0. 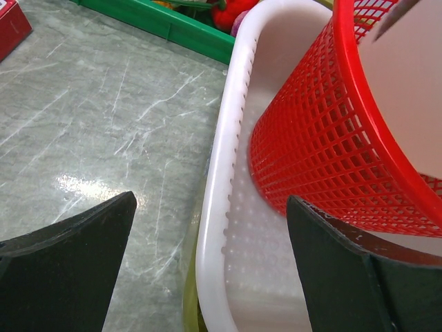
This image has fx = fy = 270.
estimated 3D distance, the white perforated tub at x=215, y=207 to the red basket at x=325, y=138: 93 mm
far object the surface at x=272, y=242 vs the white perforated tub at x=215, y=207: The surface at x=272, y=242
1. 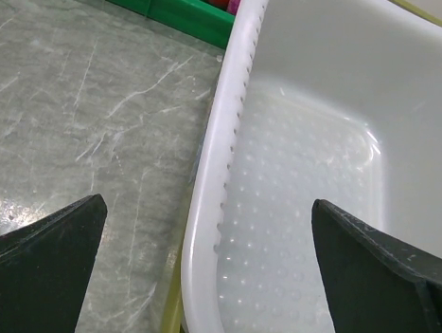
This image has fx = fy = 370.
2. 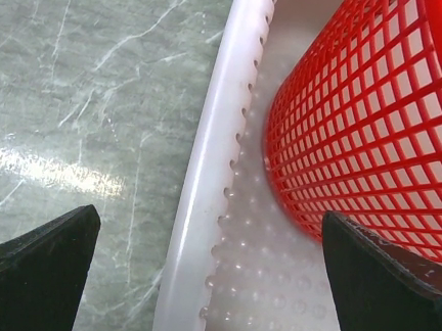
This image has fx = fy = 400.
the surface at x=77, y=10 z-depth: 338 mm
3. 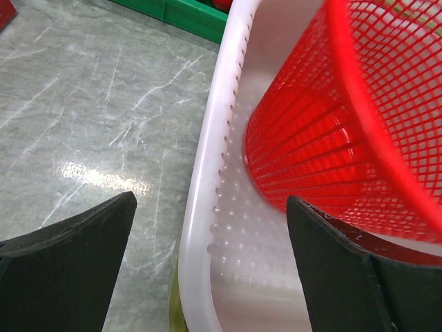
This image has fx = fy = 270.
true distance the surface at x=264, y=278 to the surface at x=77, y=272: 271 mm
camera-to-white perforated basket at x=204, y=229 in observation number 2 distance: 156 mm
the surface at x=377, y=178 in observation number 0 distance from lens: 164 mm
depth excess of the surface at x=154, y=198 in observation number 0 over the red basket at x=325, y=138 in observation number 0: 150 mm
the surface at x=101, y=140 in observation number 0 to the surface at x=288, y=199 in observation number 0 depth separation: 197 mm
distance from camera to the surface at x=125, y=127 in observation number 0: 356 mm
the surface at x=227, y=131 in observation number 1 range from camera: 219 mm
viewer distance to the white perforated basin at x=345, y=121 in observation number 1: 449 mm
